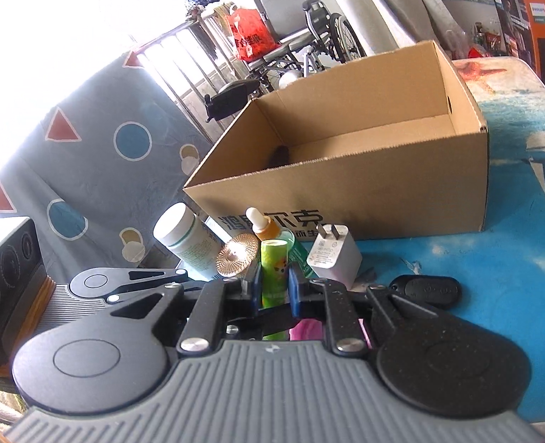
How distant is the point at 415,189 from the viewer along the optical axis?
0.680 feet

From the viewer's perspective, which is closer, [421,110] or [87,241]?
[421,110]

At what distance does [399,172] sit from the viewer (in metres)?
0.200

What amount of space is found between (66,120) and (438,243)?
1473 millimetres

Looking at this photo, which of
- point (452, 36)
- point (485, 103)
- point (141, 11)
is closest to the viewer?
point (485, 103)

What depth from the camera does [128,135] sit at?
121.2 centimetres

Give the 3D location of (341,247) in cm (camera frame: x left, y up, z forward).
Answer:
(-6.6, -2.5, 24.4)

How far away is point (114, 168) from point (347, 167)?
1313 mm

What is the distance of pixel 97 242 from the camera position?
1098 millimetres

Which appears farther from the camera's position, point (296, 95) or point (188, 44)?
point (188, 44)

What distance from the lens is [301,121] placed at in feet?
1.404

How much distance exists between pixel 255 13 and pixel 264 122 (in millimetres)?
1306

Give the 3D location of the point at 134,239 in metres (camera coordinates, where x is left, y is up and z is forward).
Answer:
(0.733, -0.106, 1.262)

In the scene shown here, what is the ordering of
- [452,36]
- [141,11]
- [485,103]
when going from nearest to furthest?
[485,103] < [452,36] < [141,11]

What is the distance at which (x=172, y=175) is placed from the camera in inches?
56.70

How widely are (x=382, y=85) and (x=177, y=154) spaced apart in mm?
1362

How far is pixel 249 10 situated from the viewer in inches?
46.70

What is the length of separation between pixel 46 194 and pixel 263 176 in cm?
121.1

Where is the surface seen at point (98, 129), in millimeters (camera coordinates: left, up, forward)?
(897, 457, 1078)

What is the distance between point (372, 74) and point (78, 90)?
1.391 metres

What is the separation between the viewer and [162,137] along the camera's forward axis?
1.375 m

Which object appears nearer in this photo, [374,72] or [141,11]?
[374,72]

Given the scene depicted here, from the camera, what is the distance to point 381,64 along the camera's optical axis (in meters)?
0.308
